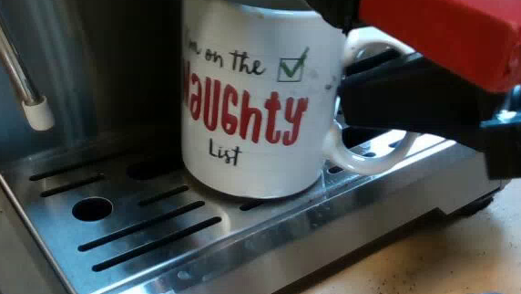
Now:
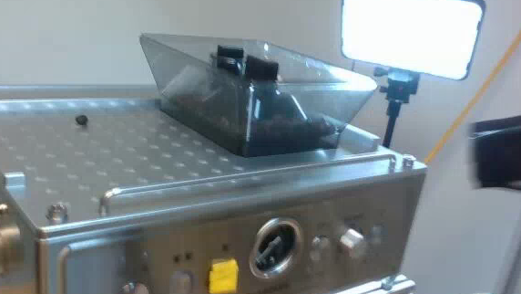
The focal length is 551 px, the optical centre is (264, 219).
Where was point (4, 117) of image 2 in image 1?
out of view
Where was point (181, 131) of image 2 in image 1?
out of view
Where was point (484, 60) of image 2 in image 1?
out of view
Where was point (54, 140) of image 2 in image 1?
out of view
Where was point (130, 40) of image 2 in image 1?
out of view
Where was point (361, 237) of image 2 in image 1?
out of view
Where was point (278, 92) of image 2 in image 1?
out of view
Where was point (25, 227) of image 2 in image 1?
out of view
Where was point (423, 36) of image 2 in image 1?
out of view
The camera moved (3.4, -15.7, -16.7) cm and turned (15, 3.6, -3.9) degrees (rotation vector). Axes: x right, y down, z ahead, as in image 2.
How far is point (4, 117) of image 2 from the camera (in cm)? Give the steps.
Match in image 1: out of view, so can't triangulate
Depth by eye: about 40.6 cm
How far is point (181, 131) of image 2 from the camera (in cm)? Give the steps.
Match in image 1: out of view, so can't triangulate
Depth by eye: about 44.9 cm
